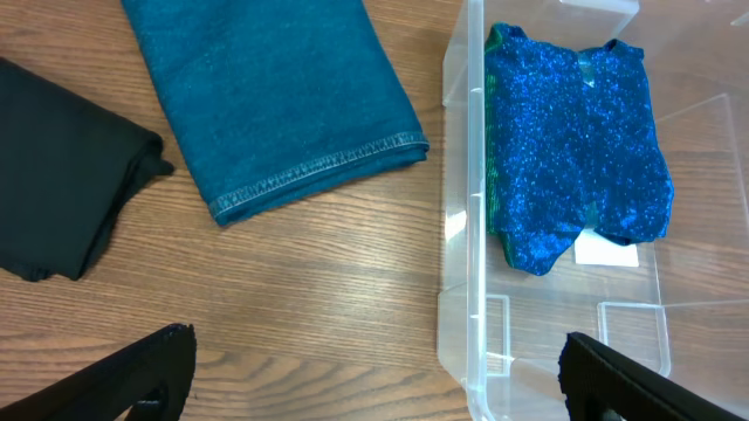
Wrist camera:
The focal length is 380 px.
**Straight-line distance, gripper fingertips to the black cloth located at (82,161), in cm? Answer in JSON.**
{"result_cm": 34.0}

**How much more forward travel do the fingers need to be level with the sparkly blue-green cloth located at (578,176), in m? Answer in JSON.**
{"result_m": 0.297}

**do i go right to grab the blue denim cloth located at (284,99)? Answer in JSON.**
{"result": false}

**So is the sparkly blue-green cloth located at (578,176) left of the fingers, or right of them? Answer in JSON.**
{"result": "right"}

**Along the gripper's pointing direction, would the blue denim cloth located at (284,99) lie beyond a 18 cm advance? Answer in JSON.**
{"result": true}

